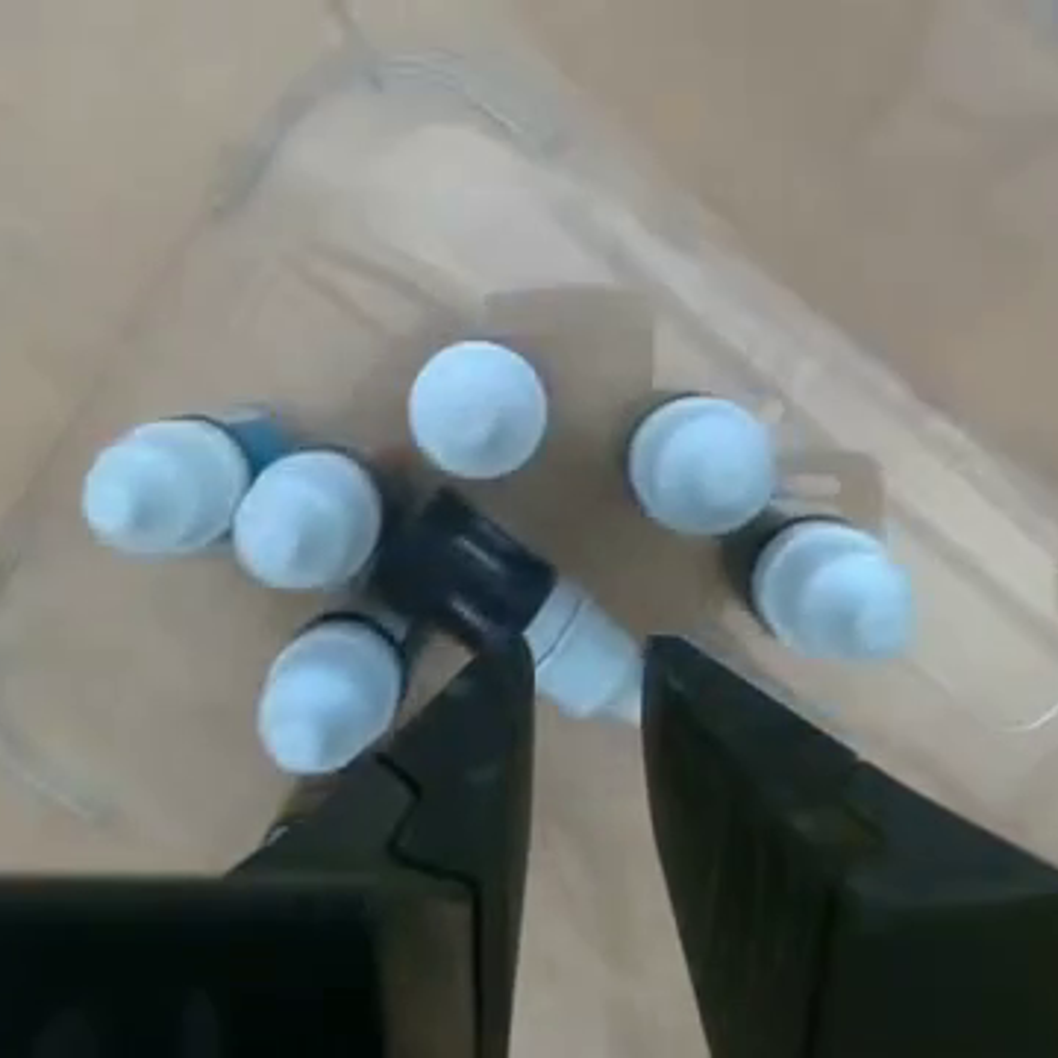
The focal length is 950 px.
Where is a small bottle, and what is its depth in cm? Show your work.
Pixel: (703, 468)
Edge pixels: (700, 395), (700, 536)
Size in the image = 536 − 395 = 141 px
True size ≈ 1.7 cm
Distance = focal length × true size / size in the image = 950 × 1.7 / 141 = 11.5 cm
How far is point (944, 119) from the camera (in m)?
0.14
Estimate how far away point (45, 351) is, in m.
0.16
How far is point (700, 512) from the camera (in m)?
0.12
